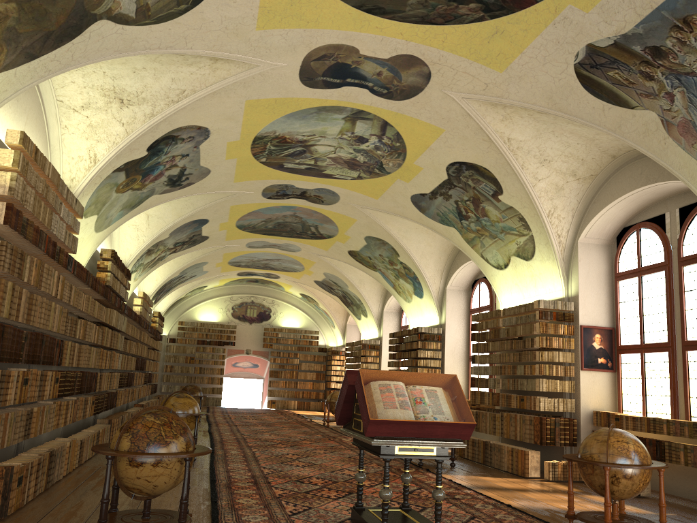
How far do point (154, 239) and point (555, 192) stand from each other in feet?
40.1

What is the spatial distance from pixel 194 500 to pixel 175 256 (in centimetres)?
1594

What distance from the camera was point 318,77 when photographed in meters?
11.4

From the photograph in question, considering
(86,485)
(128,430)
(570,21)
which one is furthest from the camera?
(86,485)

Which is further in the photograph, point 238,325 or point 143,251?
point 238,325

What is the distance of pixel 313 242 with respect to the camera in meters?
24.8

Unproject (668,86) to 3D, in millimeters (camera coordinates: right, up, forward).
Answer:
(4736, 2766, 8944)

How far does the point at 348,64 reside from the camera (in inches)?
432

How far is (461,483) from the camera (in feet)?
38.3

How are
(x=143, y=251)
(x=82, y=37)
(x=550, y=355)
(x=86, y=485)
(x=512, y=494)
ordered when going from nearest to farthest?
(x=82, y=37) < (x=86, y=485) < (x=512, y=494) < (x=550, y=355) < (x=143, y=251)

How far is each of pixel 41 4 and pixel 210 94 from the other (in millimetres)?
4596

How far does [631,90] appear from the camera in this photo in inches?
370

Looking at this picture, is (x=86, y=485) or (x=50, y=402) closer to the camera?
(x=86, y=485)

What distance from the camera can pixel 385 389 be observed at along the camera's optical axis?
7.00m

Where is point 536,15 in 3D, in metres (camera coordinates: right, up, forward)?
(2.77, 3.80, 8.89)

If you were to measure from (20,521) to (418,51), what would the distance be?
9.04 meters

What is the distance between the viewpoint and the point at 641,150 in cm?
1018

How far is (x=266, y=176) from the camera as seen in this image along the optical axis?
16985 millimetres

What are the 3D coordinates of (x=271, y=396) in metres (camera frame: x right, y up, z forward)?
(-4.57, -7.35, 36.04)

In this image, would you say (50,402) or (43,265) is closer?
(43,265)

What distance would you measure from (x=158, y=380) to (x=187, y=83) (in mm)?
27792

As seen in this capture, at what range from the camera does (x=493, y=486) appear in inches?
452

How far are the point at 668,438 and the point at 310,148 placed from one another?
10.1 metres
